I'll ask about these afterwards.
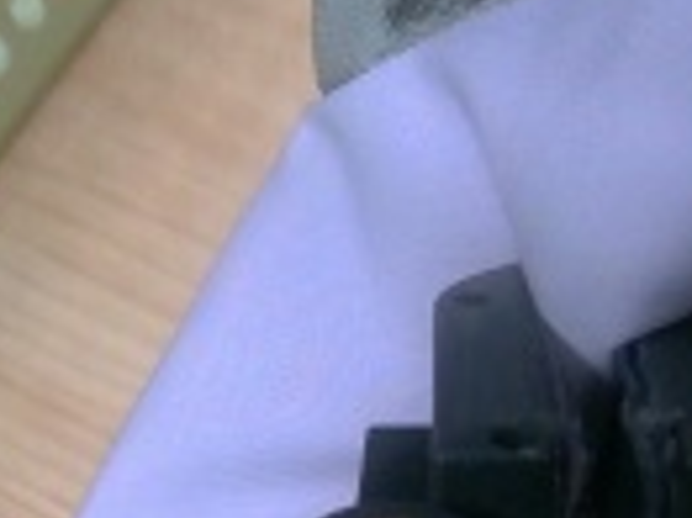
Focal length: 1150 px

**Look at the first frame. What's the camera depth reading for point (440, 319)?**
Roughly 92 mm

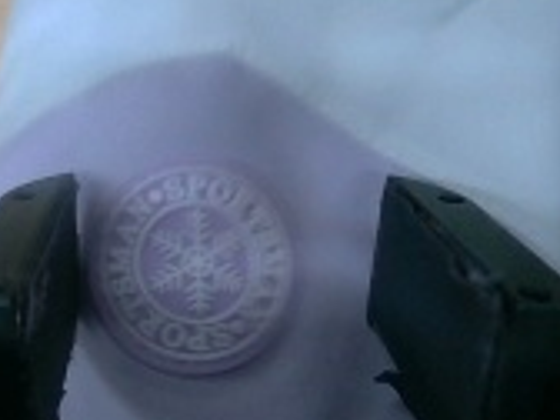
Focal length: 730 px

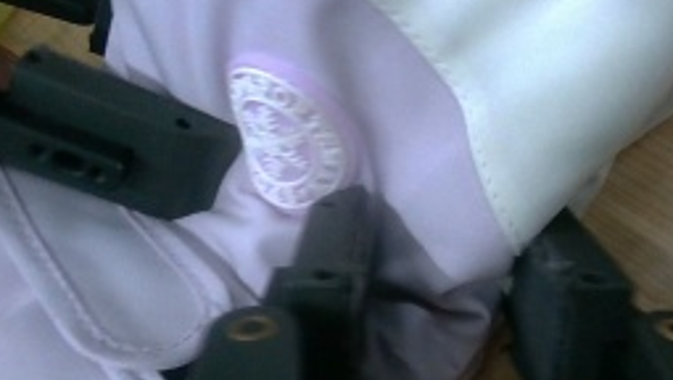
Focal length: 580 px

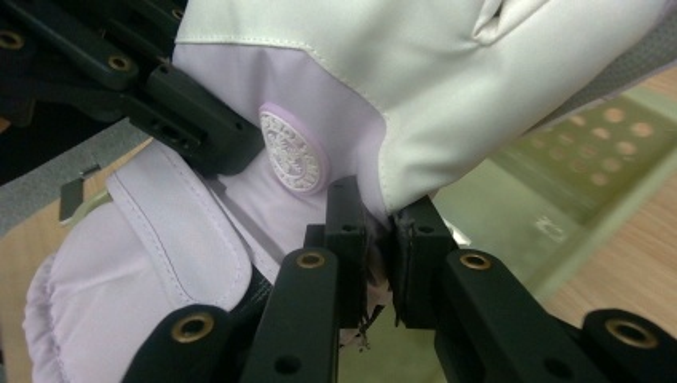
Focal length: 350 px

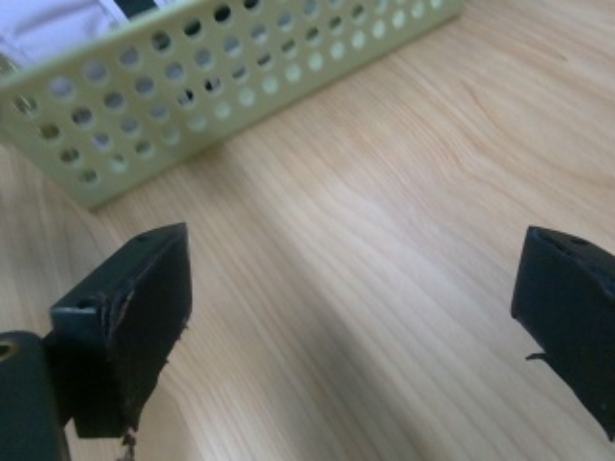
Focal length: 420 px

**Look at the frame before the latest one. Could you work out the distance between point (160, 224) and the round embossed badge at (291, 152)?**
Roughly 44 mm

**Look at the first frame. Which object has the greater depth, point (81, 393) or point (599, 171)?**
Point (81, 393)

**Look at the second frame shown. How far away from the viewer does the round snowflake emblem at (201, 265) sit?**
Roughly 99 mm

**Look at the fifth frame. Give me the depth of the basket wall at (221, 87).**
Roughly 209 mm

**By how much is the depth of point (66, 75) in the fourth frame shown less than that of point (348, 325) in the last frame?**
80 mm

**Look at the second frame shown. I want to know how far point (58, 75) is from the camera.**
Roughly 118 mm

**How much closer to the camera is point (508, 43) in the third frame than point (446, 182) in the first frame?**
21 mm

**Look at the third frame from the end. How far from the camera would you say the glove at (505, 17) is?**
Roughly 78 mm

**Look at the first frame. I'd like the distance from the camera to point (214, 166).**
Roughly 275 mm

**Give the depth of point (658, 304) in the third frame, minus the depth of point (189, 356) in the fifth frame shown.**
-70 mm

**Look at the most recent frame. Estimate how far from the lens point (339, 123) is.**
Roughly 235 mm

